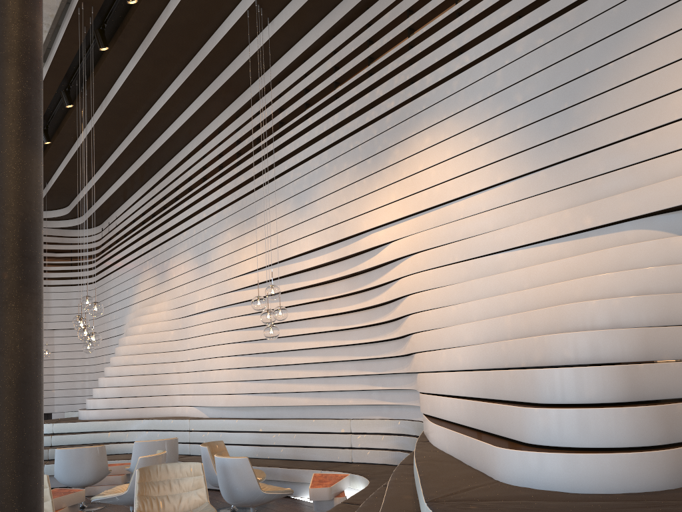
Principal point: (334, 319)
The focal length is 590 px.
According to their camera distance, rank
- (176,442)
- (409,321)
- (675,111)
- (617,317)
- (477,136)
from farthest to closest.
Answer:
(176,442)
(409,321)
(477,136)
(675,111)
(617,317)

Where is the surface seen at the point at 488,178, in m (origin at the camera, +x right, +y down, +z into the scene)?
(1.23, -1.12, 4.68)

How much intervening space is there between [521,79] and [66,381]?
524 inches

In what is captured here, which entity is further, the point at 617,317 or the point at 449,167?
the point at 449,167

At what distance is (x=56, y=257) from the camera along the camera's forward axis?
569 inches

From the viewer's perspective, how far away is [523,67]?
4433 mm

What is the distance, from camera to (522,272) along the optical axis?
4247 millimetres

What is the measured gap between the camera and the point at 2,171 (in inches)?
105

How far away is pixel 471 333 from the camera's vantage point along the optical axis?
437 centimetres

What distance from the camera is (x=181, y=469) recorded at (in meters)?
5.13

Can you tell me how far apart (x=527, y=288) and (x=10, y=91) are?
132 inches

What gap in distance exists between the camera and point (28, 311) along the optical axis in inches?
107

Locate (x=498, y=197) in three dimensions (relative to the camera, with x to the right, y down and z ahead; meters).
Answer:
(1.29, -0.96, 4.62)

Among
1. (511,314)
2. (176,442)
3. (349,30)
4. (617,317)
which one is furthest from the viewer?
(176,442)

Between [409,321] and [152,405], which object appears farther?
[152,405]

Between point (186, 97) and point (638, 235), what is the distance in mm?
6910

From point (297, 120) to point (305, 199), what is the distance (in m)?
1.03

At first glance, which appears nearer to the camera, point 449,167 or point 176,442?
point 449,167

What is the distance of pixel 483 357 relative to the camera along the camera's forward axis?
3.97 m

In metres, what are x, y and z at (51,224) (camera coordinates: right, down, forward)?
(-6.94, -2.34, 14.42)

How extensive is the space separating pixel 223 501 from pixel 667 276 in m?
5.61

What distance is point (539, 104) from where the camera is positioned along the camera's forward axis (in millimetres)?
4315

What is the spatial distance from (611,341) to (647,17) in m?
2.21
